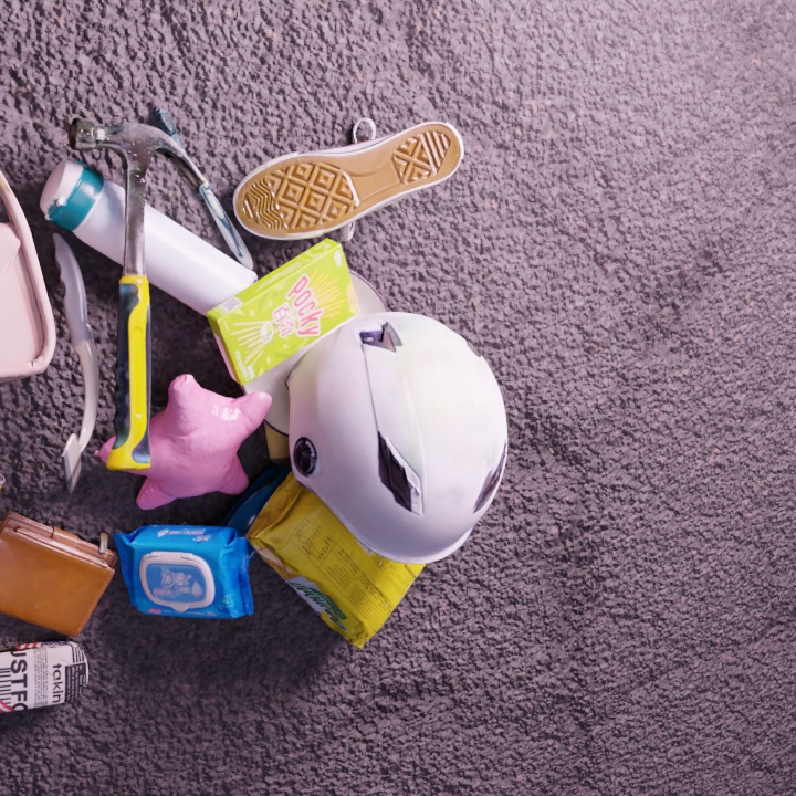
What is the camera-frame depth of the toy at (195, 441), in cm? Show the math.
Edge pixels: (190, 374), (154, 509)
Physical span across the view ≈ 14.4 cm
Span in the image = √((190 - 154)² + (509 - 374)²) = 140 px
Focal length ≈ 1010 px
Depth = focal length · physical span / span in the image = 1010 · 14.4 / 140 = 103.9 cm
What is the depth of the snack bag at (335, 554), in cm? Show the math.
Edge pixels: (259, 511), (394, 609)
Physical span across the view ≈ 18.5 cm
Span in the image = √((394 - 259)² + (609 - 511)²) = 167 px
Depth = focal length · physical span / span in the image = 1010 · 18.5 / 167 = 111.9 cm
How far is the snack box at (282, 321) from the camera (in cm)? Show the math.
Edge pixels: (221, 352), (350, 272)
Physical span across the view ≈ 15.4 cm
Span in the image = √((350 - 221)² + (352 - 272)²) = 152 px
Depth = focal length · physical span / span in the image = 1010 · 15.4 / 152 = 102.3 cm
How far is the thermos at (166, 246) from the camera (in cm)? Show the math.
Edge pixels: (47, 179), (233, 296)
Physical span across the view ≈ 21.8 cm
Span in the image = √((233 - 47)² + (296 - 179)²) = 220 px
Depth = focal length · physical span / span in the image = 1010 · 21.8 / 220 = 100.1 cm
